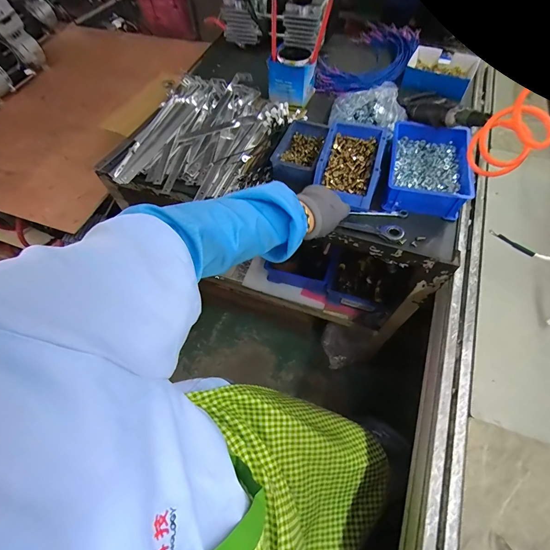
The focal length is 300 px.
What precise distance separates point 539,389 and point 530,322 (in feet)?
0.355

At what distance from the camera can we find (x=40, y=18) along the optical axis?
1181 millimetres

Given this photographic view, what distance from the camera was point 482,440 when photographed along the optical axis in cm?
41.0

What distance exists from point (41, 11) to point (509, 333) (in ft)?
5.975

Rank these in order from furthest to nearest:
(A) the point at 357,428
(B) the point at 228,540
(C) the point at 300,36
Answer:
(C) the point at 300,36, (A) the point at 357,428, (B) the point at 228,540

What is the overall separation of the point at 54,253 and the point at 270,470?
15.94 inches

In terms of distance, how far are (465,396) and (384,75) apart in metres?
0.801

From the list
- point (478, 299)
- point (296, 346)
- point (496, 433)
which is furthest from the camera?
point (296, 346)

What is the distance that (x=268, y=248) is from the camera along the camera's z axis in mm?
436

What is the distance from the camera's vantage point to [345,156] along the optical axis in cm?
62.1

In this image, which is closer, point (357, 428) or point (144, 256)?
point (144, 256)

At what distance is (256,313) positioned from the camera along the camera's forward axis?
1.268 m

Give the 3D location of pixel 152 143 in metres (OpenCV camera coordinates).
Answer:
(-0.275, -0.293, 0.682)

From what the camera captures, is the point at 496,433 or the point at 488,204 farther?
the point at 488,204

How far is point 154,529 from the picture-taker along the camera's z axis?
157 millimetres

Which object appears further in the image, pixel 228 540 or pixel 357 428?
pixel 357 428

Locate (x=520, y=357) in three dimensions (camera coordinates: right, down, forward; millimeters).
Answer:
(378, 128, 465)

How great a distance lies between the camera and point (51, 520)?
115mm

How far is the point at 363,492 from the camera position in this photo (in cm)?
53.8

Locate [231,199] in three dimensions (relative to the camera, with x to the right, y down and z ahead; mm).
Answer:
(-59, -100, 403)

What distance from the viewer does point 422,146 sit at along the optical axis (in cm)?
65.0

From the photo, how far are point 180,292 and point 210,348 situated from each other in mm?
1043

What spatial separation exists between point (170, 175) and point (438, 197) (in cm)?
54.1
